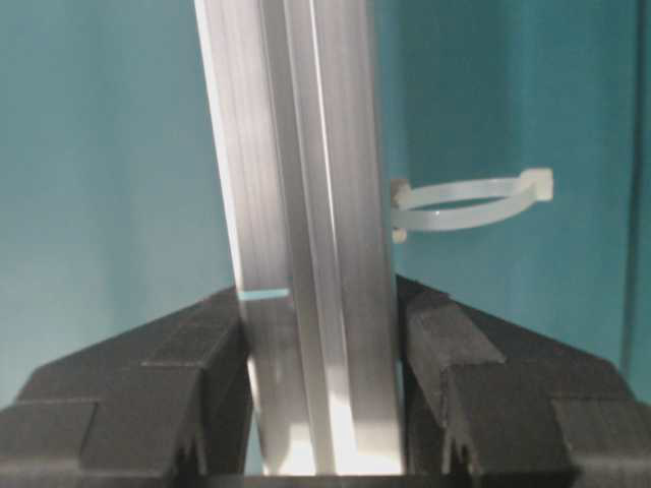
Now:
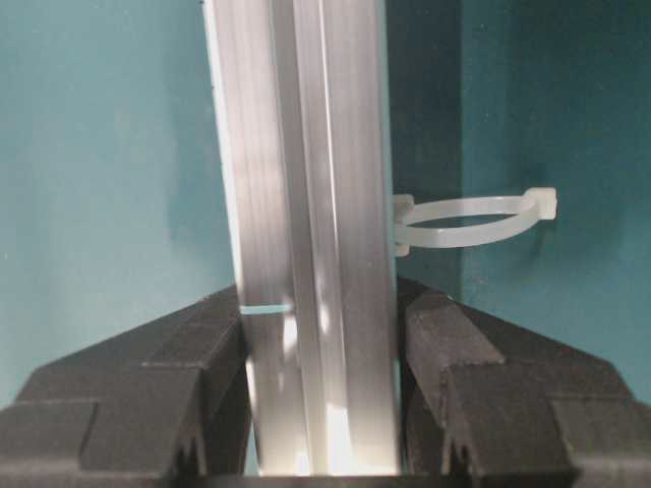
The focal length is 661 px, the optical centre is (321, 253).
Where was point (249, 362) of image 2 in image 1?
moved
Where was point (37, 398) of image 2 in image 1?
on the gripper
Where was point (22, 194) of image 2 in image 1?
[117, 172]
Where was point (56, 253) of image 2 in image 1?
[134, 206]
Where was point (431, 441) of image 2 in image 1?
on the gripper
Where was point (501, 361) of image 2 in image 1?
on the gripper
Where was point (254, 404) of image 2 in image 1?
moved
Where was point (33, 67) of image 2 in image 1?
[126, 101]
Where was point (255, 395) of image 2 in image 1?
moved
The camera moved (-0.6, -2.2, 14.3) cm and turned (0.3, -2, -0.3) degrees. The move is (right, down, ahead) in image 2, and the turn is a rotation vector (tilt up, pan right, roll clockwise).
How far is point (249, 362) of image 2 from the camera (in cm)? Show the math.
Same point in image 1: it moved, so can't triangulate
Depth ≈ 12.7 cm
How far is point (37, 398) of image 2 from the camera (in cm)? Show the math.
Same point in image 1: it moves with the camera, so can't triangulate
Depth ≈ 8.2 cm
